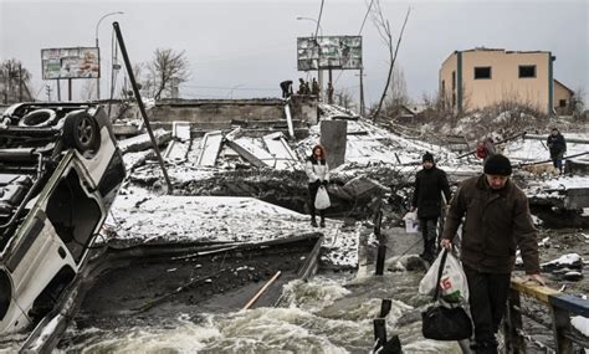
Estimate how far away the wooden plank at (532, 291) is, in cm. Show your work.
Endpoints: (511, 277), (555, 294)
Real span: about 32.7 cm
Span in pixels = sqrt((555 - 511)^2 + (294 - 277)^2) = 47 px
Focal length: about 630 px
Depth = focal length * real span / span in pixels = 630 * 32.7 / 47 = 438.3 cm
